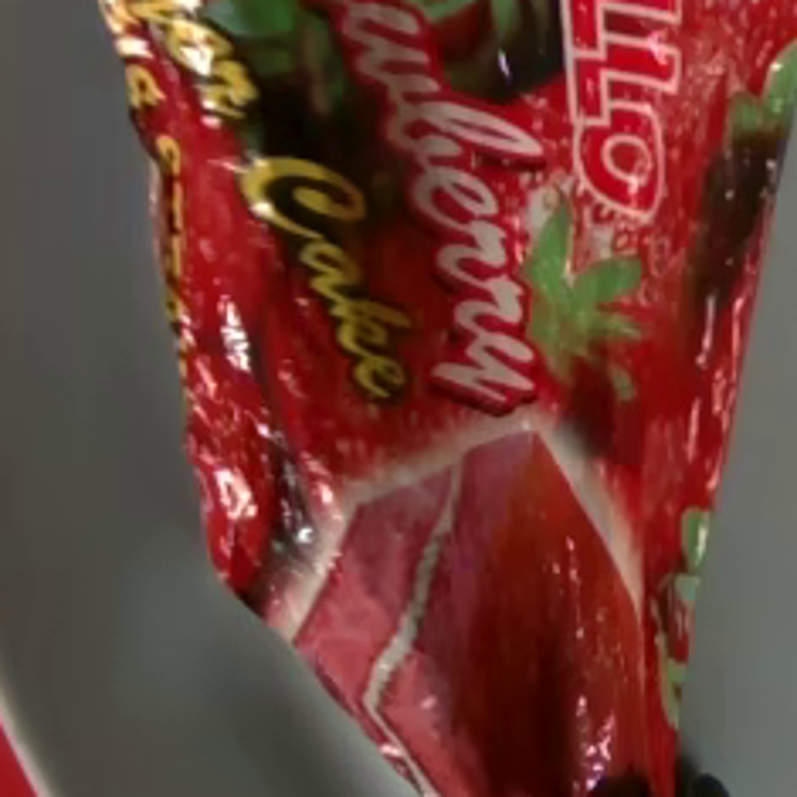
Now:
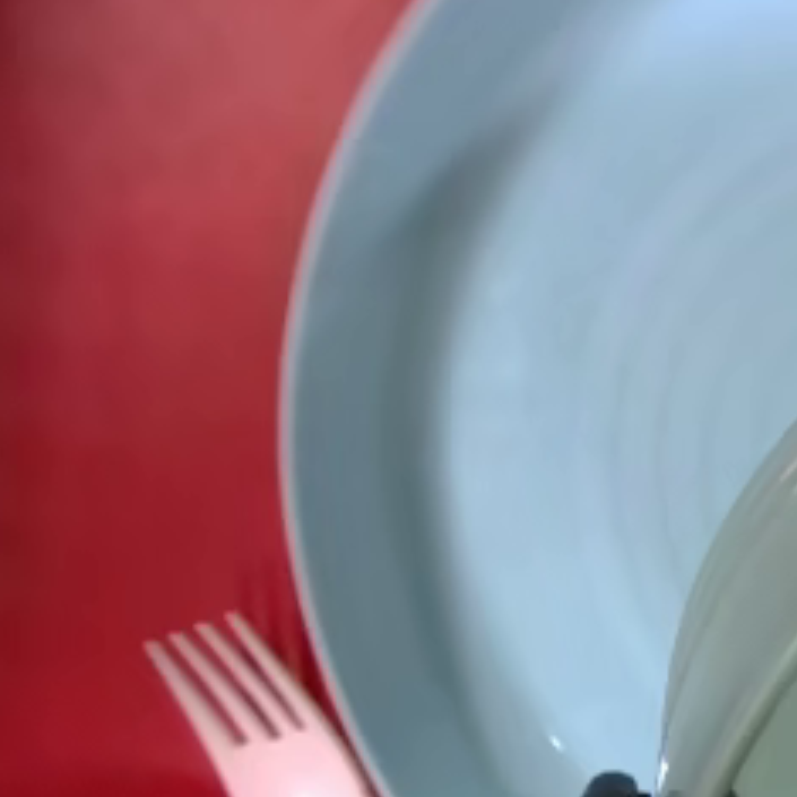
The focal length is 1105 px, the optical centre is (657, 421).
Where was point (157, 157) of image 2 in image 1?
out of view
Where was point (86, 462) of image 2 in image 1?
out of view
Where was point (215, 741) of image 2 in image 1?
out of view
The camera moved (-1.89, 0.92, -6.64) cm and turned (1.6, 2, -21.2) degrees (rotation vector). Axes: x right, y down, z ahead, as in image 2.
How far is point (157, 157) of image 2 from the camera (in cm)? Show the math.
Match in image 1: out of view, so can't triangulate
Estimated depth ≈ 17.5 cm
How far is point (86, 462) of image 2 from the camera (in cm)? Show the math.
Match in image 1: out of view, so can't triangulate
Estimated depth ≈ 18.8 cm
